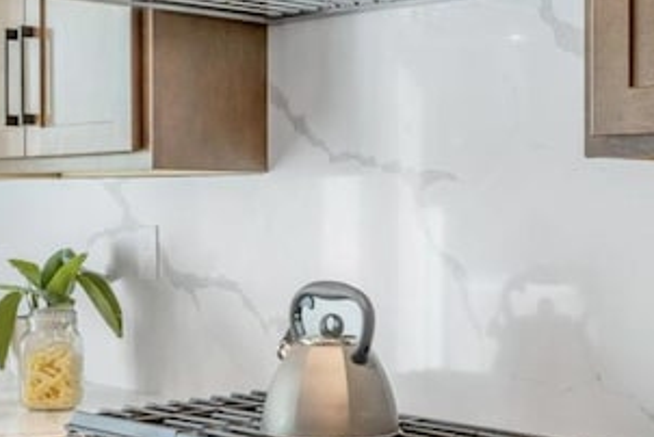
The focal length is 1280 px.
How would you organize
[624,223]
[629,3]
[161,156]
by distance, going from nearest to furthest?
1. [629,3]
2. [624,223]
3. [161,156]

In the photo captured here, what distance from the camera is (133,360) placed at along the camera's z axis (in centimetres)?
267

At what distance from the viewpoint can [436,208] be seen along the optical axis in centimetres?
206

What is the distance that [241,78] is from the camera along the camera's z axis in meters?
2.31

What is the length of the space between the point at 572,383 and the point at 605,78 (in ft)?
1.92

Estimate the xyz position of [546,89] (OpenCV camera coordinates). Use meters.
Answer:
(0.33, -0.19, 1.89)

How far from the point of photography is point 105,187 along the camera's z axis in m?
2.75

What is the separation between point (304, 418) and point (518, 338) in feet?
1.24

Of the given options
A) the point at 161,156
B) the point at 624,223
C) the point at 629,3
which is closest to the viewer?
the point at 629,3

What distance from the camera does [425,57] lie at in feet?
6.79

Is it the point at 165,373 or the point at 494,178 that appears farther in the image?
the point at 165,373

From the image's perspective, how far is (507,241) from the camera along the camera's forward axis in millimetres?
1953

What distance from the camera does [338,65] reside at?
222cm

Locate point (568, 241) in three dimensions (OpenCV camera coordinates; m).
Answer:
(0.36, 0.03, 1.87)

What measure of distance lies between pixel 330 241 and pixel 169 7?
1.60ft

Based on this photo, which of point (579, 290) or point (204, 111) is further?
point (204, 111)

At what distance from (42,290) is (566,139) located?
1.16m

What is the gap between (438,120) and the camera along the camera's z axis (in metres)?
2.05

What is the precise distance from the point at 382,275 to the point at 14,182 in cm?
122

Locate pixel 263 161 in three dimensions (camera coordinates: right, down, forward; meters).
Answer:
(-0.12, -0.11, 2.36)

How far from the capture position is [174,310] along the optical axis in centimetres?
257

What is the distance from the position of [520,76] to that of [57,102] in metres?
0.88
